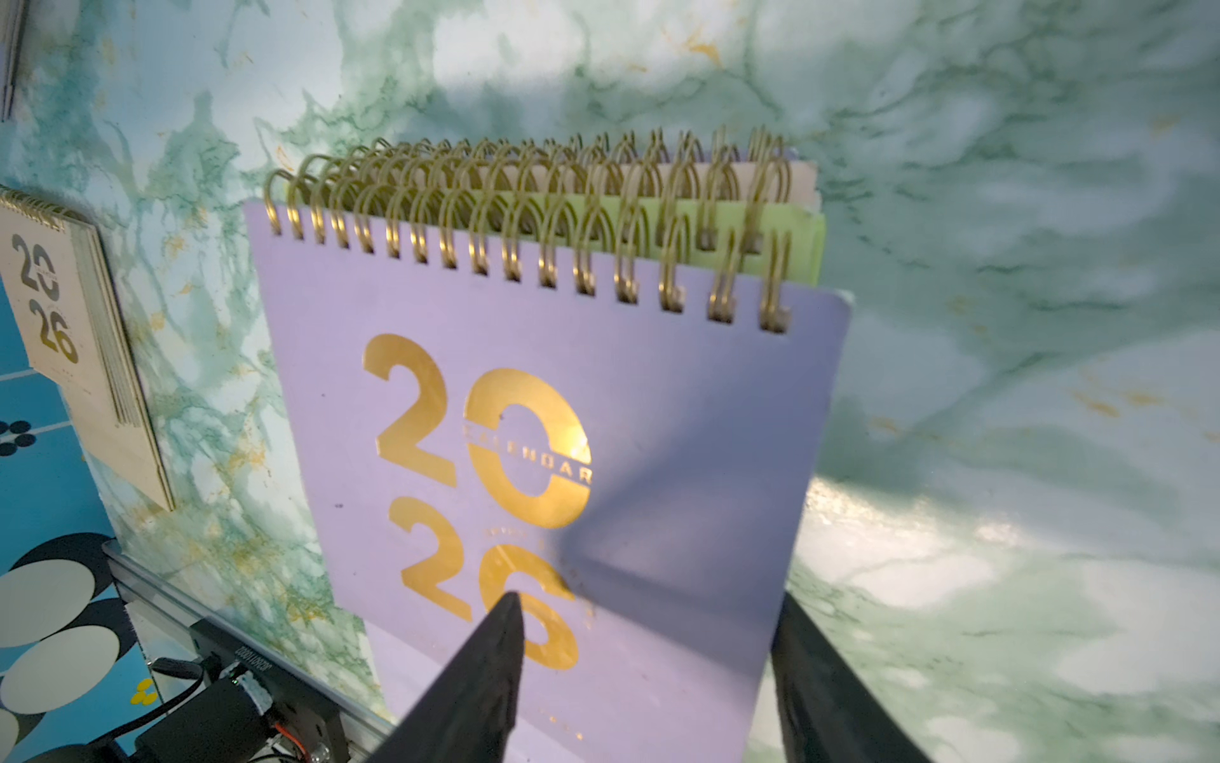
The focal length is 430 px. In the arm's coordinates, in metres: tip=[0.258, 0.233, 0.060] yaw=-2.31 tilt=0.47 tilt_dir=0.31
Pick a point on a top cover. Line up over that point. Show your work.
Top cover: pixel (528, 395)
Where the gripper would land: (636, 616)
Offset right in the picture ≈ -0.023 m
Offset up in the picture ≈ 0.046 m
Picture right, in the arm's axes = (cos(yaw), sin(yaw)) = (cos(-2.31), sin(-2.31)) = (-0.674, -0.739)
Picture up, in the arm's axes = (-sin(yaw), cos(yaw)) = (0.739, -0.674)
Move = offset right × picture right + offset up × picture up = -0.023 × (-0.674, -0.739) + 0.046 × (0.739, -0.674) = (0.049, -0.014) m
Target = tip + move = (0.258, 0.233) + (0.049, -0.014) = (0.307, 0.219) m
Length of the move = √(0.049² + (-0.014)²) = 0.051 m
Already lined up (within 0.02 m)? 0.051 ≥ 0.02, so no
